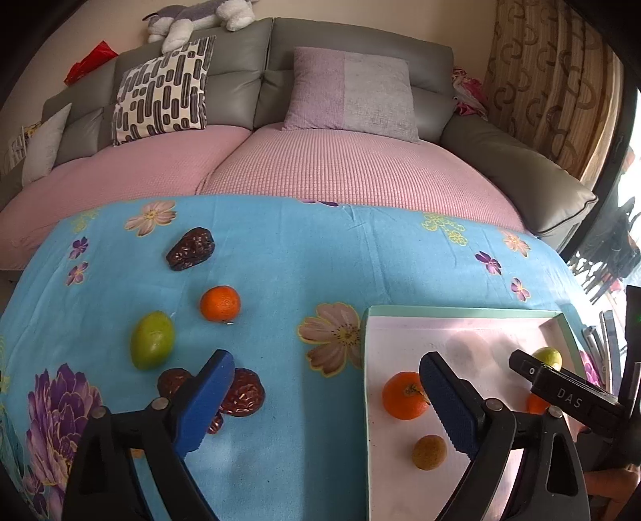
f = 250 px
<question>Work out whether the spot at pixel <311, 330> or the spot at pixel <408, 405> is the more distant one.</question>
<answer>Farther: the spot at pixel <311, 330></answer>
<question>distance from camera to the spot at pixel <378, 135>?</question>
<answer>Approximately 23.7 inches.</answer>
<question>The spot at pixel <475, 147> — depth?</question>
<answer>Close to 24.2 inches.</answer>
<question>Judging from the image, how far is the spot at pixel <401, 405> from the spot at pixel <378, 135>?</question>
<answer>Just about 27.1 inches.</answer>
<question>Tell me how far it is between the spot at pixel <311, 330> and the spot at pixel <323, 76>.</question>
<answer>They're about 28.6 inches apart.</answer>
<question>Of the spot at pixel <401, 405> and the spot at pixel <198, 366>, which lies nearer to the camera?</question>
<answer>Closer: the spot at pixel <401, 405></answer>
<question>How far is it from the spot at pixel <198, 366> over to the spot at pixel <408, 405>?</question>
<answer>~6.3 inches</answer>
<question>Give me the depth of the spot at pixel <323, 76>.</question>
<answer>Looks like 21.1 inches.</answer>
